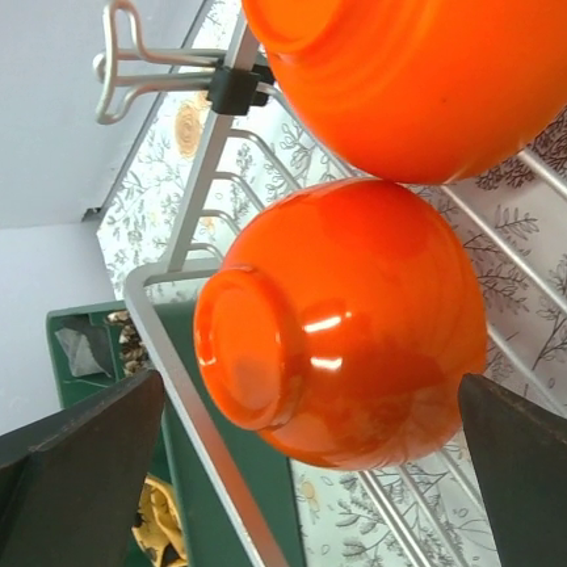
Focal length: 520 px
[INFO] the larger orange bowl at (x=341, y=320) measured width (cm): 9.6
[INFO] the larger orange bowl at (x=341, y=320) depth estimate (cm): 14.0
